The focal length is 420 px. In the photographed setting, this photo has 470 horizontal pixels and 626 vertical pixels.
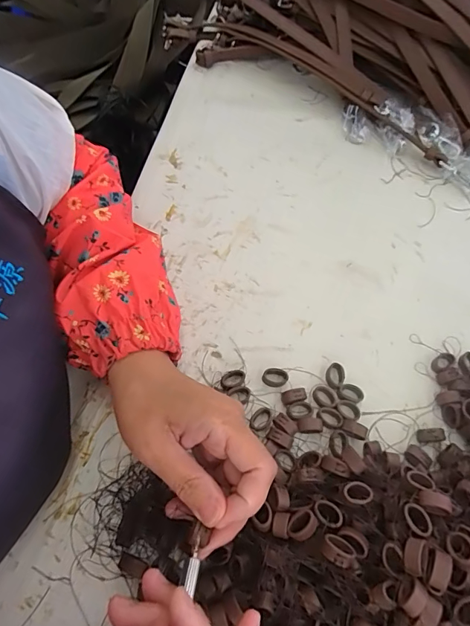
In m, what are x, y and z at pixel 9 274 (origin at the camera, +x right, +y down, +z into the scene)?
(-0.131, -0.022, 0.243)

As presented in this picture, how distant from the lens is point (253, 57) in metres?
0.54

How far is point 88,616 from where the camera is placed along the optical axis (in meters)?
0.28

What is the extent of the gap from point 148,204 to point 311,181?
18.3 cm

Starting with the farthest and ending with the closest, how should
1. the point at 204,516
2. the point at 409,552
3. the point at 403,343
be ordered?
the point at 403,343 → the point at 409,552 → the point at 204,516

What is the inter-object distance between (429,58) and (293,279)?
1.059ft

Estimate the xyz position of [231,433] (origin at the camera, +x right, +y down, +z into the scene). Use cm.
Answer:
(-0.2, 7.0, 24.4)

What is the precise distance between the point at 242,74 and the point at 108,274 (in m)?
0.38

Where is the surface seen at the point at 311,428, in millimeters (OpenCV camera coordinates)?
(61, 93, 338)

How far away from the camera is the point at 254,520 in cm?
28.3

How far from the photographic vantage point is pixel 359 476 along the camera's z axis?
0.30 meters

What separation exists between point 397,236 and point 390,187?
0.07 m

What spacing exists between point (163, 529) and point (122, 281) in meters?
0.18

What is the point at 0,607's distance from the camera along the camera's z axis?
279 mm

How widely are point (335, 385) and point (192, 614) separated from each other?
21.8cm

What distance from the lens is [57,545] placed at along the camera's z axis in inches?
11.73

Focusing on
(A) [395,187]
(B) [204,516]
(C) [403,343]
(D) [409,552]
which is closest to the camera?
(B) [204,516]

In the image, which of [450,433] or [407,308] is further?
[407,308]

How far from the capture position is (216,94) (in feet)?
1.69

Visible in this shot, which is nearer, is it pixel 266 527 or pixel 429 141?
pixel 266 527

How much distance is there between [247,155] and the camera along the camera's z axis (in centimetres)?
47.7

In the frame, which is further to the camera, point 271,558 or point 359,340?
point 359,340

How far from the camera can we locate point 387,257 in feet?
1.43
